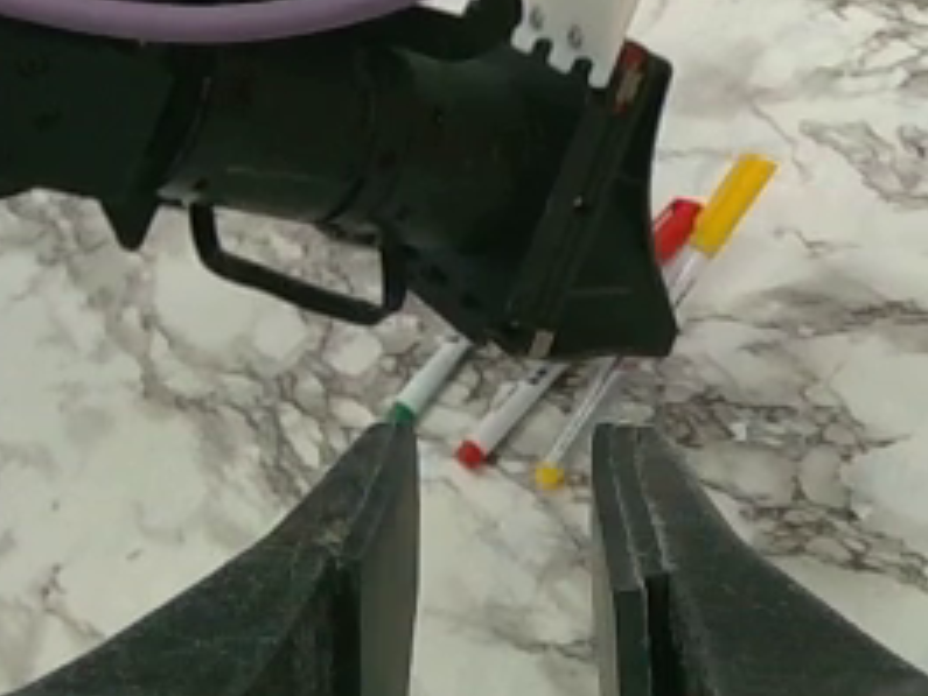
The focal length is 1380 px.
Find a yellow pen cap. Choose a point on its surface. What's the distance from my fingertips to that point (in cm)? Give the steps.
Where the fingertips would meet: pixel (506, 448), depth ≈ 14.9 cm
Yellow pen cap: pixel (723, 211), depth ≈ 54.6 cm
Ahead = object depth - fingertip depth = 54.6 - 14.9 = 39.7 cm
Right of the fingertips ≈ 6.7 cm
Down from the fingertips ≈ -4.5 cm
Straight-line distance = √(ahead² + right² + down²) = √(39.7² + 6.7² + (-4.5)²) = 40.5 cm
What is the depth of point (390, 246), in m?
0.394
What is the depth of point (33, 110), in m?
0.299
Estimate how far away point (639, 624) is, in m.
0.093
